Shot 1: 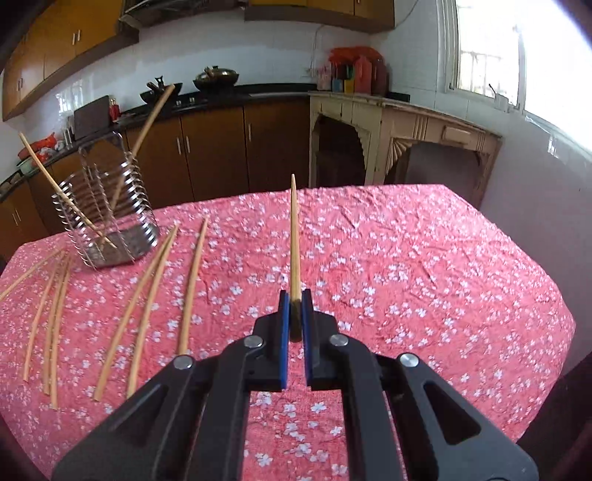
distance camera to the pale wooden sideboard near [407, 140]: 62.6 cm
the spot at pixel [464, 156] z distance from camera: 96.8 cm
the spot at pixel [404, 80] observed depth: 122.5 cm
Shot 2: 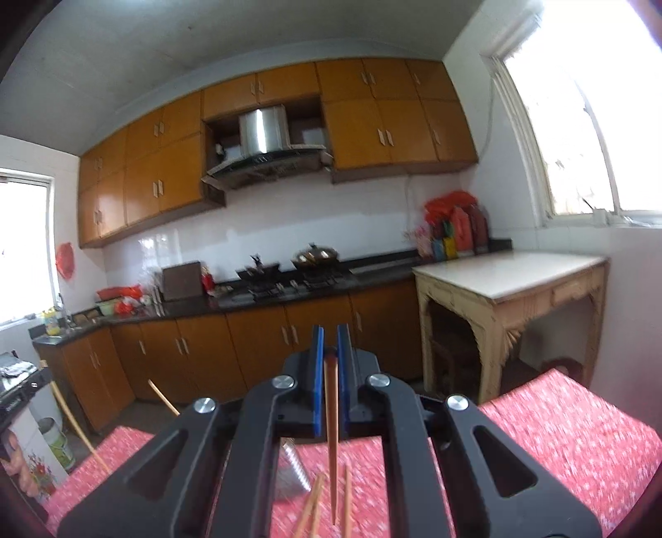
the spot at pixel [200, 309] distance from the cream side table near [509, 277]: 161.0 cm
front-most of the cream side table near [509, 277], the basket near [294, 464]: The basket
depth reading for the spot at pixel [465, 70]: 125.2 cm
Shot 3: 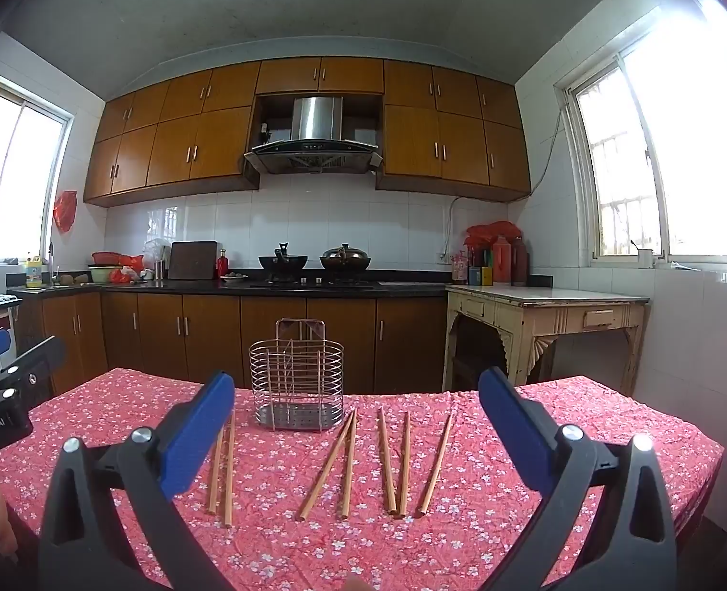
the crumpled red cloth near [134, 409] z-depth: 37.5 cm
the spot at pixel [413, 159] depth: 169.4 cm
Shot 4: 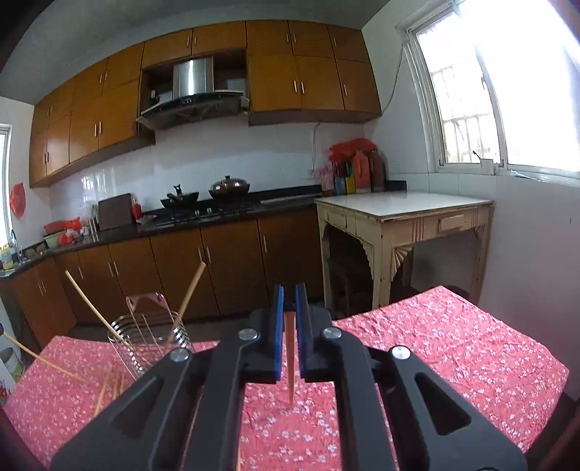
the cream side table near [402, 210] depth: 71.5 cm
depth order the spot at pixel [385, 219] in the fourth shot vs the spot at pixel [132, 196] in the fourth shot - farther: The spot at pixel [132, 196] in the fourth shot
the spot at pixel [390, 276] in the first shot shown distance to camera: 24.4 cm
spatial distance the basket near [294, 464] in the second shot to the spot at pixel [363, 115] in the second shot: 180.9 cm
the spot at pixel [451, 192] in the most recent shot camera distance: 110.2 cm
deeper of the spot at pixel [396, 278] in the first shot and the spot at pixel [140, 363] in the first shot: The spot at pixel [396, 278] in the first shot
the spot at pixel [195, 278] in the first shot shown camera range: 23.3 cm
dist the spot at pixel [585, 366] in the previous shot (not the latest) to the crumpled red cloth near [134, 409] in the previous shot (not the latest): 191.9 cm
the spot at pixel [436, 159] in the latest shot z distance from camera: 124.1 cm
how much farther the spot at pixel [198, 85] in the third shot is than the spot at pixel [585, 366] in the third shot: 21.5 cm
